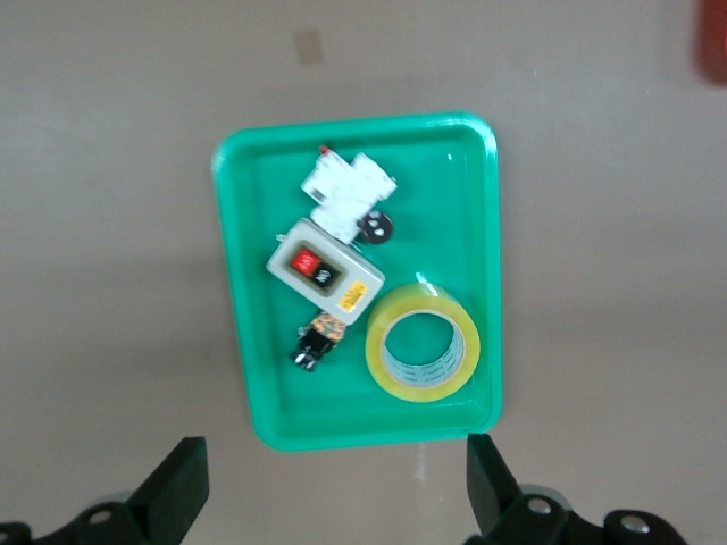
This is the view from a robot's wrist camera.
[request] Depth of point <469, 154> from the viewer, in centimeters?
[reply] roughly 42.0 centimeters
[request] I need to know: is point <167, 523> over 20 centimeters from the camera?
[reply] no
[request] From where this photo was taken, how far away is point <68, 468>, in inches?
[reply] roughly 19.8 inches
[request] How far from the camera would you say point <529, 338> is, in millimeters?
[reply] roughly 476 millimeters
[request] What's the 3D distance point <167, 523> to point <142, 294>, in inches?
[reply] roughly 15.2 inches
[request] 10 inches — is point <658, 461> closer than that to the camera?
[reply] no
